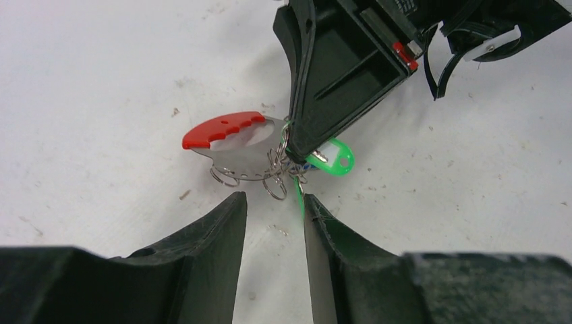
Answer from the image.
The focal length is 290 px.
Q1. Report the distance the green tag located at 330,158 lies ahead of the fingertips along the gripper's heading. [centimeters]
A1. 3.2

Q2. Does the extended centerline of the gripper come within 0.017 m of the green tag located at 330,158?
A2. Nope.

